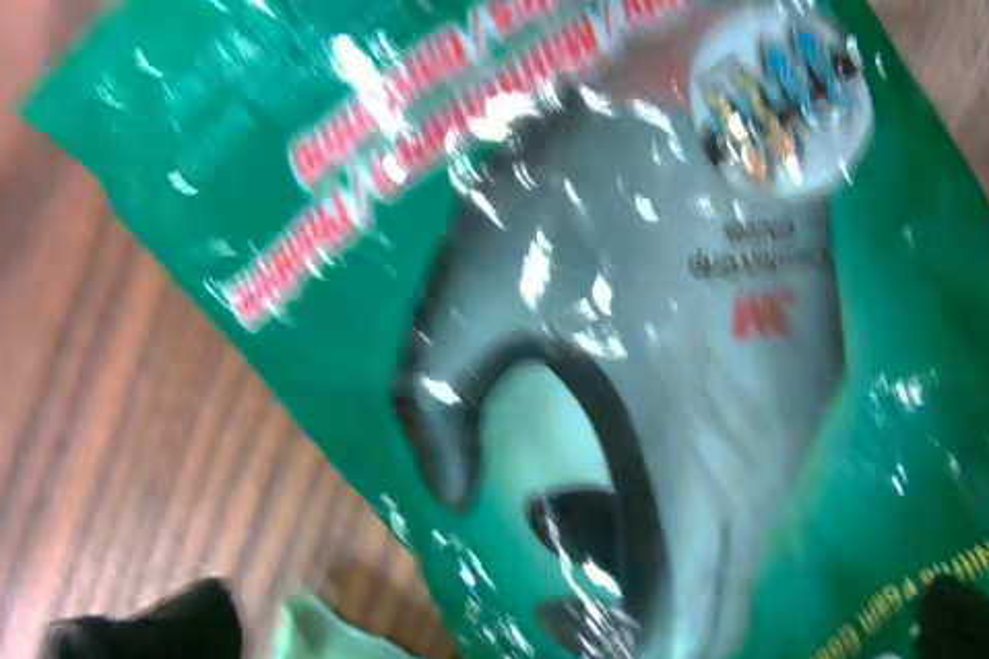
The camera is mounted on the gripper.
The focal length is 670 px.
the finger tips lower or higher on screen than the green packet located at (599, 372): lower
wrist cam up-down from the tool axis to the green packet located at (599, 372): up by 20 millimeters
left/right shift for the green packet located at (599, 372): right by 4 millimeters
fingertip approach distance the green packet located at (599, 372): 36 millimeters
